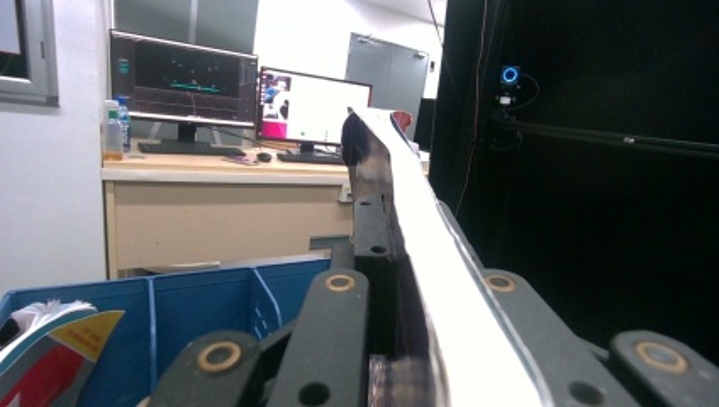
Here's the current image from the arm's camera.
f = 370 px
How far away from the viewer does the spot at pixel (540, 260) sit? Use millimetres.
1552
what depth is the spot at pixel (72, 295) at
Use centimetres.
26.4
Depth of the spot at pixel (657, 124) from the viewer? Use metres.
1.132
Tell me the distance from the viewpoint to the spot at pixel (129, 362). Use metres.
0.299
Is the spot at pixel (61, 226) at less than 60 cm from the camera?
No.
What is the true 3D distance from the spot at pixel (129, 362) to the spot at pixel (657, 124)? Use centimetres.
143.6
